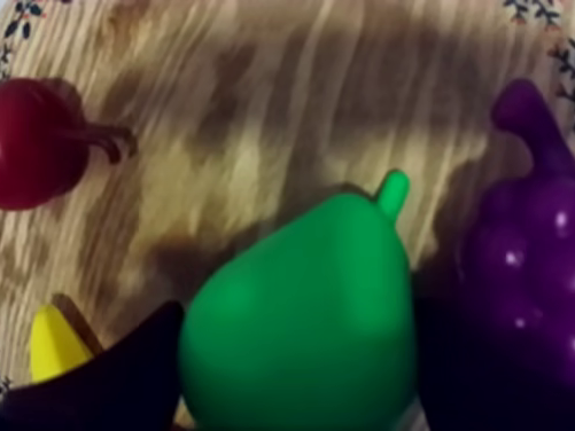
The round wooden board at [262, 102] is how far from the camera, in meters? Maybe 0.145 m.
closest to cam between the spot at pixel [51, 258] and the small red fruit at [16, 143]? The small red fruit at [16, 143] is closer.
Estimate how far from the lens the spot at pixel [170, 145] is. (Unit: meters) It's about 0.151 m away.
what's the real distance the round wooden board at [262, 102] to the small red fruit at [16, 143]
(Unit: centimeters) approx 8.2 cm
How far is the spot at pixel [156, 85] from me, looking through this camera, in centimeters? Looks like 15.0 cm.
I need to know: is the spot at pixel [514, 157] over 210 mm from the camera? No
